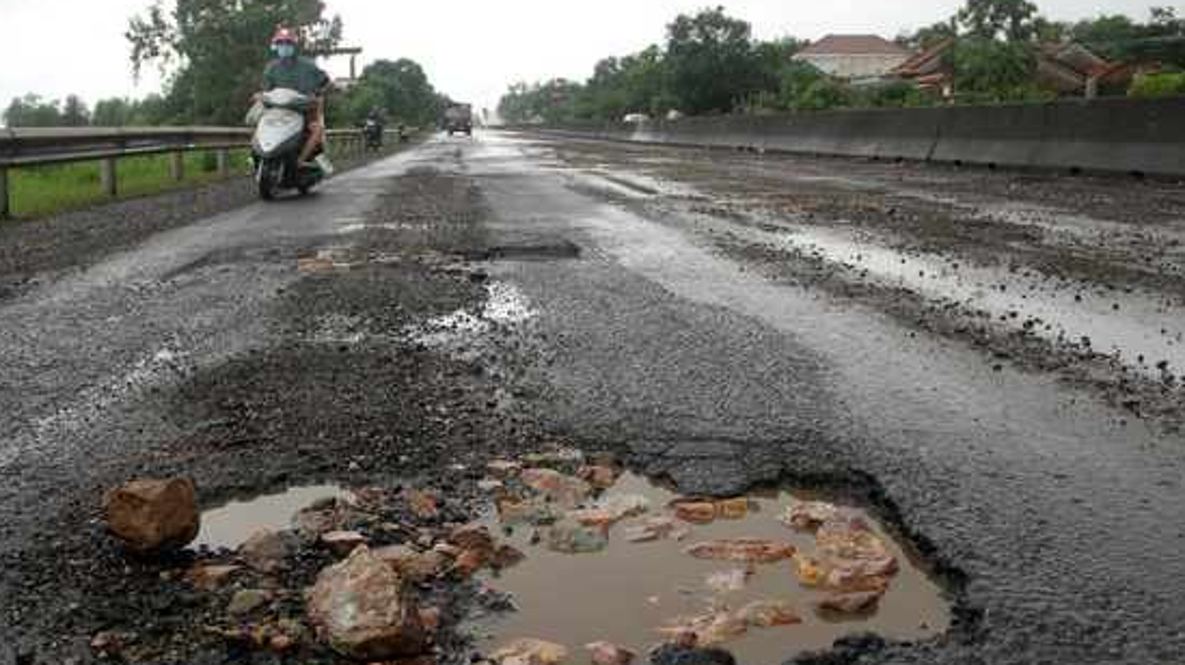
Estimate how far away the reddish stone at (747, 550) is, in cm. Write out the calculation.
Edges: (684, 550), (795, 550)
Actual size ≈ 25.6 cm
Apparent size = 795 - 684 = 111 px
Focal length ≈ 1030 px
Distance from the camera = focal length · actual size / apparent size = 1030 · 25.6 / 111 = 237.5 cm
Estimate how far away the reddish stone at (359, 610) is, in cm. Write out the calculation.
Edges: (304, 605), (420, 605)
Actual size ≈ 21.6 cm
Apparent size = 420 - 304 = 116 px
Distance from the camera = focal length · actual size / apparent size = 1030 · 21.6 / 116 = 191.8 cm
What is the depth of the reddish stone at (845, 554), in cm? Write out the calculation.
Edges: (792, 558), (898, 559)
Actual size ≈ 23.8 cm
Apparent size = √((898 - 792)² + (559 - 558)²) = 106 px
Distance from the camera = focal length · actual size / apparent size = 1030 · 23.8 / 106 = 231.3 cm
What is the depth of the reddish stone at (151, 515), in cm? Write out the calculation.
Edges: (102, 513), (201, 513)
Actual size ≈ 21.8 cm
Apparent size = 201 - 102 = 99 px
Distance from the camera = focal length · actual size / apparent size = 1030 · 21.8 / 99 = 226.8 cm
